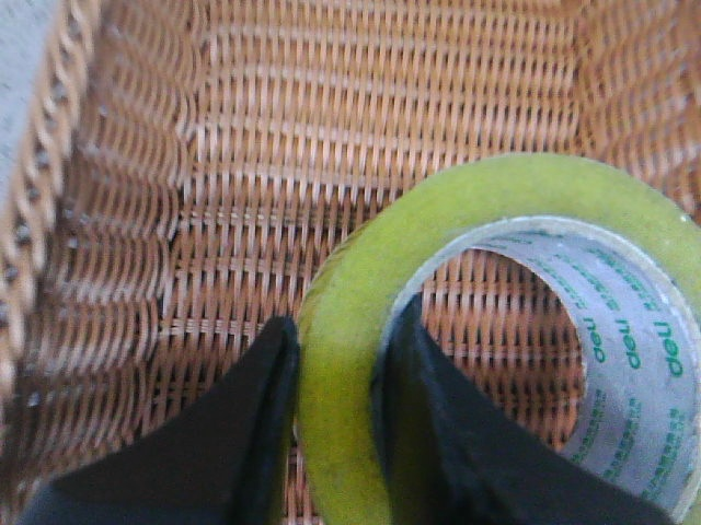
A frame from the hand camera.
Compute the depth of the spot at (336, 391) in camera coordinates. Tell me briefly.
Estimated at 11.3 centimetres.

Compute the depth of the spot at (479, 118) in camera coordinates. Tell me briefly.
Estimated at 23.8 centimetres.

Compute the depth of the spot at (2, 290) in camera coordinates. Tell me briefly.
Estimated at 14.3 centimetres.

